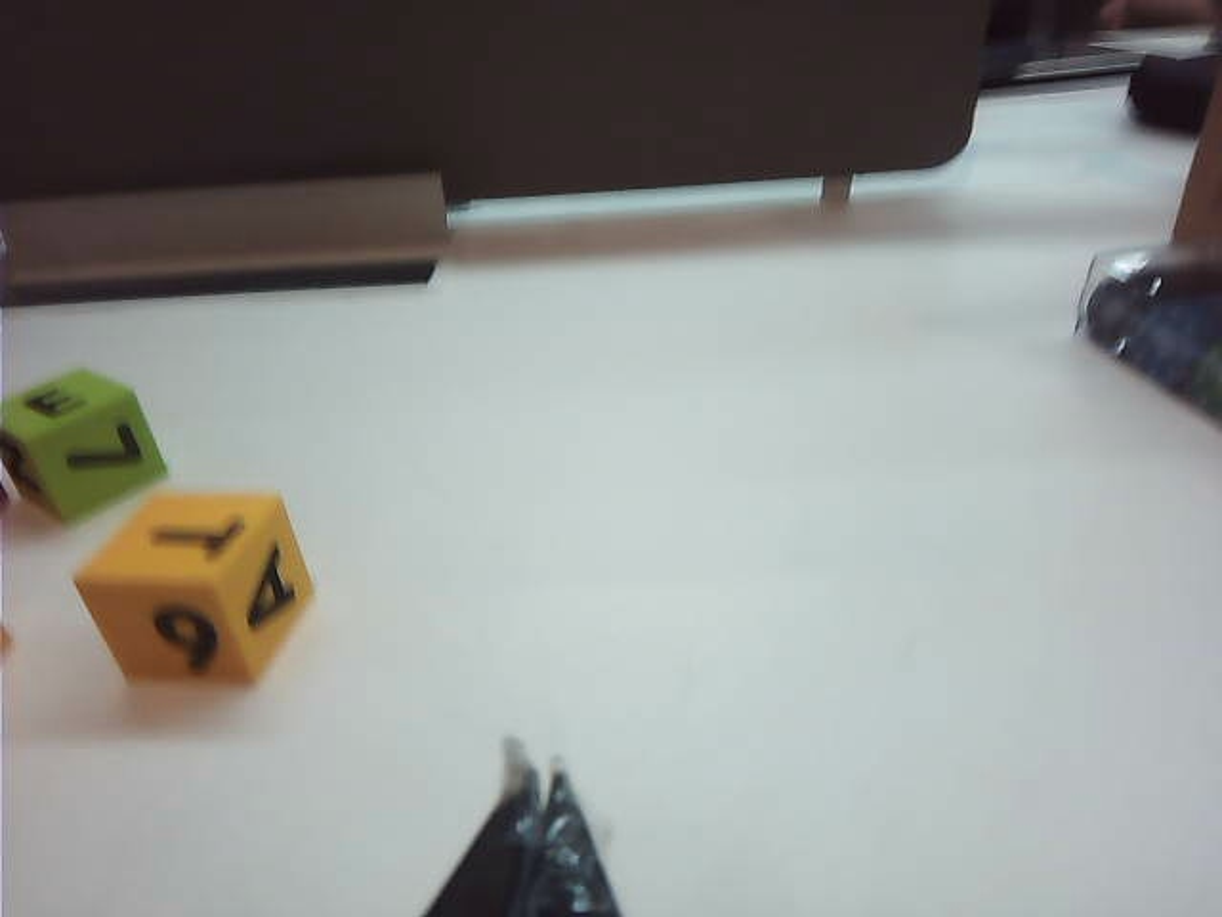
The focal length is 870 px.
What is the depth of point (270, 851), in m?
0.252
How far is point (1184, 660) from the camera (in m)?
0.289
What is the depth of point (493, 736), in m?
0.282
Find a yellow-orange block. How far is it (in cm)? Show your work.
Position in the image: (197, 591)
Opposite edges: (191, 678), (196, 494)
Apparent size = sqrt((196 - 191)^2 + (678 - 494)^2) = 184 px
Actual size ≈ 6.6 cm
Depth = focal length * actual size / apparent size = 870 * 6.6 / 184 = 31.2 cm
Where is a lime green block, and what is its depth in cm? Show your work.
Position in the image: (79, 444)
Opposite edges: (49, 383), (102, 506)
Apparent size = sqrt((102 - 49)^2 + (506 - 383)^2) = 134 px
Actual size ≈ 6.5 cm
Depth = focal length * actual size / apparent size = 870 * 6.5 / 134 = 42.2 cm
